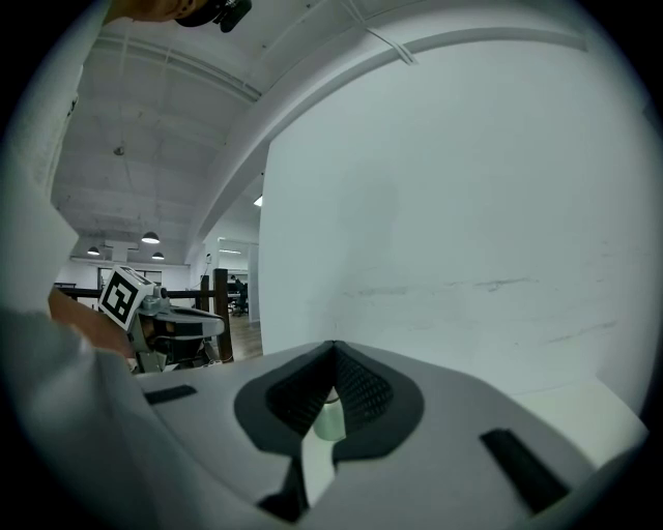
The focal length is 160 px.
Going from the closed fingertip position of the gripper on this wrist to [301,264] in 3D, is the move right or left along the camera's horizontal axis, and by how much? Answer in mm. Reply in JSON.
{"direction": "left", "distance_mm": 128}

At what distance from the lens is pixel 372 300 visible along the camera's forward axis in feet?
1.467

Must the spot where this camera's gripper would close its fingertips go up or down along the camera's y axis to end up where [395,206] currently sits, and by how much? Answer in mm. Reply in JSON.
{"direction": "up", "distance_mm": 223}

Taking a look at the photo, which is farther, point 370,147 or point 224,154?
point 224,154

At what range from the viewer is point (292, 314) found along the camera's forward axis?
65.9 cm

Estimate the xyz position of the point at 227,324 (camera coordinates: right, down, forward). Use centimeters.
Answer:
(-133.9, 74.4, 166.2)

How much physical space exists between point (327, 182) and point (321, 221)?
162 mm

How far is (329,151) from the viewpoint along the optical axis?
590mm

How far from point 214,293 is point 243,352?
1291 mm

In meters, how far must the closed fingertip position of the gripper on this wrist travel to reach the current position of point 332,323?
0.448

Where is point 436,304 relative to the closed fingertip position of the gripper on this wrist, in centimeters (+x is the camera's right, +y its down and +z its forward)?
(26.0, 4.6, 23.5)

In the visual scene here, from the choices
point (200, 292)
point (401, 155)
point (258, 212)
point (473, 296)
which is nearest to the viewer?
point (473, 296)

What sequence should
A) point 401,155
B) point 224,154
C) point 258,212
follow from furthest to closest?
point 258,212, point 224,154, point 401,155

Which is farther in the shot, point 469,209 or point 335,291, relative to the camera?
point 335,291

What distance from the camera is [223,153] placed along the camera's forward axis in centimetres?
203.7

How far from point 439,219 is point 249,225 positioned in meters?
5.168

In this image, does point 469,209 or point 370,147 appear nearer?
point 469,209

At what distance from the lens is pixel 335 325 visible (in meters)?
0.520

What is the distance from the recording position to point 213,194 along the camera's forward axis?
1867mm

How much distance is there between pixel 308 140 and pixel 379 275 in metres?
0.786

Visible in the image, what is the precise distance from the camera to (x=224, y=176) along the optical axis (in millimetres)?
1588

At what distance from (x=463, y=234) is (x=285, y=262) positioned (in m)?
0.675

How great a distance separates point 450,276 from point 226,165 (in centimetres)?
259.9

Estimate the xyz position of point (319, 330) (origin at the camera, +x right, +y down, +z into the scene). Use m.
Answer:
(-0.056, 0.247, 0.560)

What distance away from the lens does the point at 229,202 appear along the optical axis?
180.5 centimetres

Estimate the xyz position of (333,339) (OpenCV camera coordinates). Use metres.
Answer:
(-0.005, 0.260, 0.518)

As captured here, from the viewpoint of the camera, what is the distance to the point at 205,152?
224.8 centimetres
